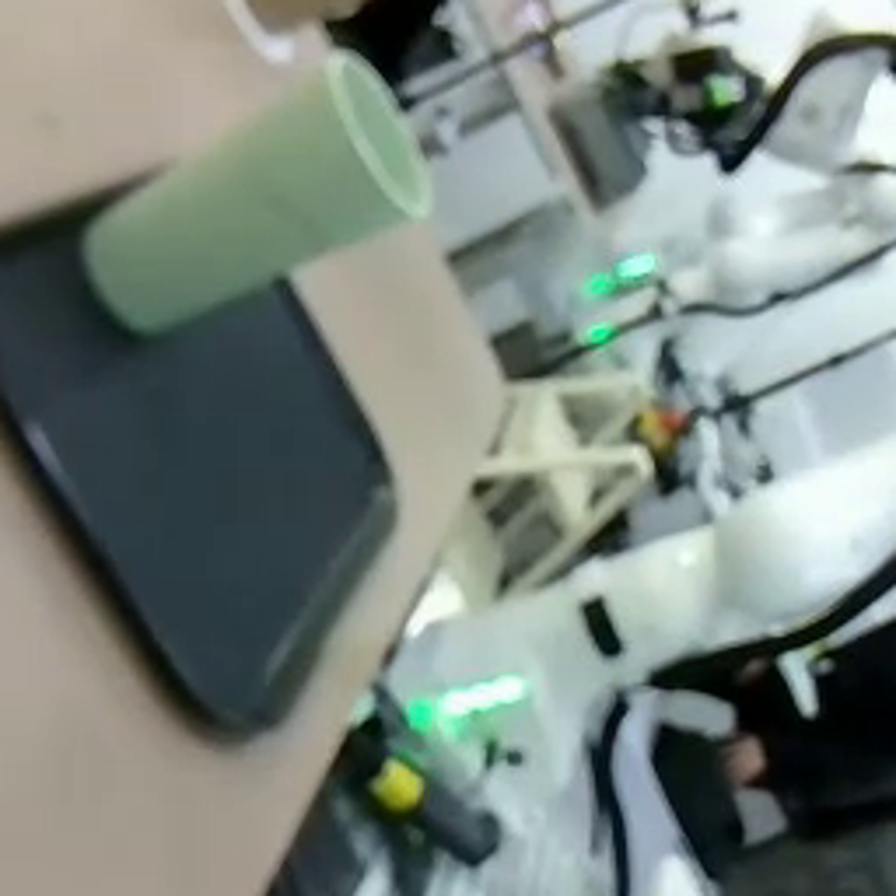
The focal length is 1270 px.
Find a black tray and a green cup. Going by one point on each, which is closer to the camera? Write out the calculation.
Black tray: at (208, 463), depth ~ 64.9 cm
Green cup: at (327, 166), depth ~ 55.0 cm
Compare the depths: 55.0 < 64.9
Closer: green cup
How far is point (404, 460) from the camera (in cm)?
92.6
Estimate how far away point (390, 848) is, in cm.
97.2
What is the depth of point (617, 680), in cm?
108.9
